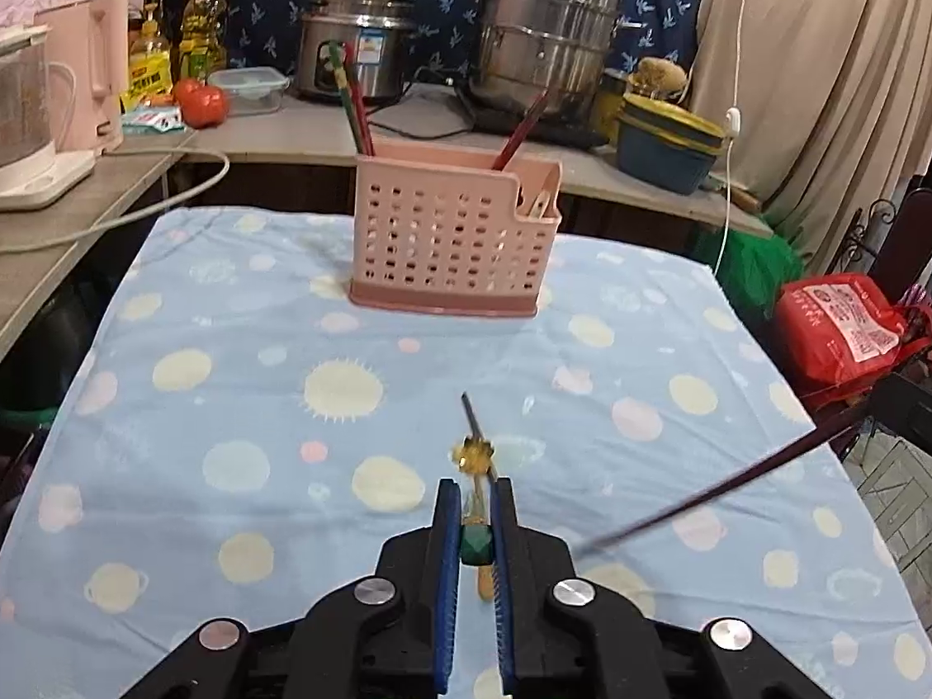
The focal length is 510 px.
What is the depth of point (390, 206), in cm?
41.7
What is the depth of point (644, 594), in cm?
28.9
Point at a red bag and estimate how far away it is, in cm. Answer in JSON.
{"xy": [846, 329], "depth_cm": 94.2}
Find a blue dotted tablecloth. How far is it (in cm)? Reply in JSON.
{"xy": [276, 420], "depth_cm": 35.1}
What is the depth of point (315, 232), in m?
0.568
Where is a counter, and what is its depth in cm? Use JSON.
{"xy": [62, 222], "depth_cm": 39.9}
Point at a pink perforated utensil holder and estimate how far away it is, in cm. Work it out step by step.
Pixel: (454, 238)
Edge pixels: (354, 222), (556, 234)
Apparent size = √((556 − 354)² + (234 − 222)²) = 202 px
Real size ≈ 18.3 cm
Depth = focal length × real size / apparent size = 510 × 18.3 / 202 = 46.2 cm
